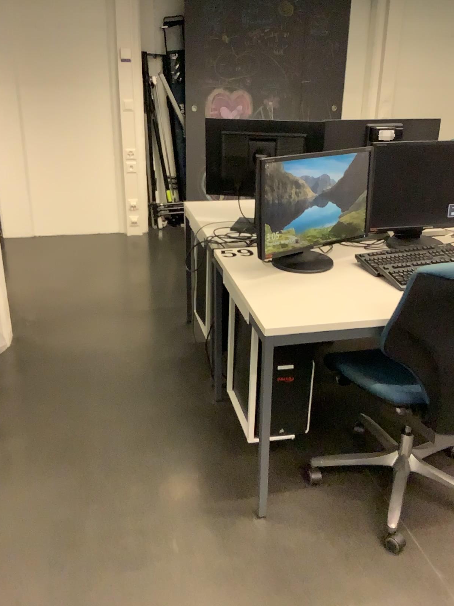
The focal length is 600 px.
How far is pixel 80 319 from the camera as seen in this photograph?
11.7 ft

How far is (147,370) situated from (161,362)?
0.11 metres

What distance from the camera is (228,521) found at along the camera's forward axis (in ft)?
6.79

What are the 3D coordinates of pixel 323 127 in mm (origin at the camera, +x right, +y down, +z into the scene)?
(435, -789, 2650)

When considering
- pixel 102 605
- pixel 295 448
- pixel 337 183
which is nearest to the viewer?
pixel 102 605

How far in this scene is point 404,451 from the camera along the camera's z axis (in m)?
2.08

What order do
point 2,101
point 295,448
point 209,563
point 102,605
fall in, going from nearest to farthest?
1. point 102,605
2. point 209,563
3. point 295,448
4. point 2,101

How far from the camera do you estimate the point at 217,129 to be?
9.07 ft

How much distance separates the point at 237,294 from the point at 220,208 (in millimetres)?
1077

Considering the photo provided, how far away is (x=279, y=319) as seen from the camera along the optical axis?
189cm

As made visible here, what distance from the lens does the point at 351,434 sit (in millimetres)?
2554

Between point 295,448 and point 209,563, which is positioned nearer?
point 209,563

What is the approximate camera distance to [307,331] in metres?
1.86

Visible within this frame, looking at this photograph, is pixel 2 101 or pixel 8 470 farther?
pixel 2 101

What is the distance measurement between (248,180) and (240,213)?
256 millimetres

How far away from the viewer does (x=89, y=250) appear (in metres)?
4.81

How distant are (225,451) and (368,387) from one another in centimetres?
69

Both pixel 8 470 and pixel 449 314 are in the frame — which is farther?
pixel 8 470

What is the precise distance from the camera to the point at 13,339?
131 inches

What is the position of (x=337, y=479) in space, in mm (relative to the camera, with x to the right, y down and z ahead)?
(422, 670, 2285)

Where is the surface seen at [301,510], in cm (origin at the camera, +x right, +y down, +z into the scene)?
(26, 73, 213)

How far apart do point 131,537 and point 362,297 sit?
3.65ft

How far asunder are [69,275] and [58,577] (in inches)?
106
